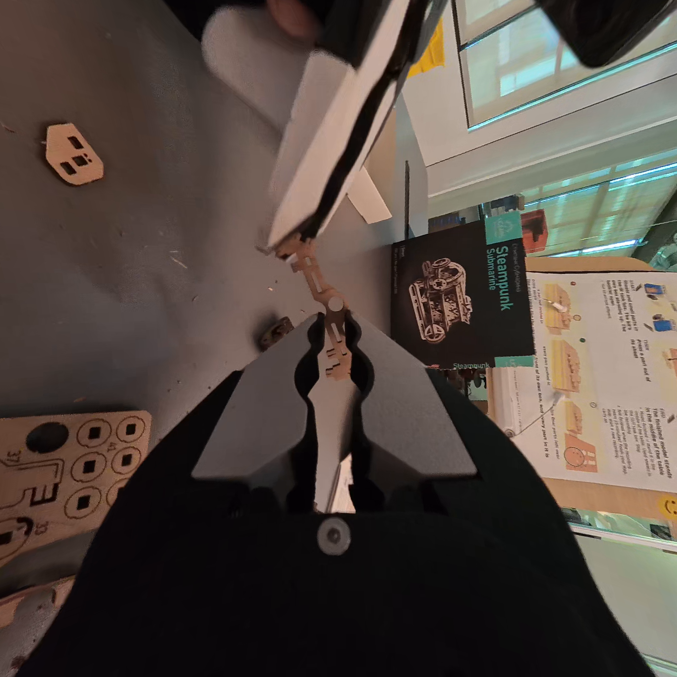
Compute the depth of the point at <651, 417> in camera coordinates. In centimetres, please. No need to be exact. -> 35cm
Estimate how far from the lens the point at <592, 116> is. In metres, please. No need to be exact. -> 2.54m
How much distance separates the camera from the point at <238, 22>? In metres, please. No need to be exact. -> 0.10m
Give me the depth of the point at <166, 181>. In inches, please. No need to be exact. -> 6in
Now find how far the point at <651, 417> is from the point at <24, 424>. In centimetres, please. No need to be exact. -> 55cm
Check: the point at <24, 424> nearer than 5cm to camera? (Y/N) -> N
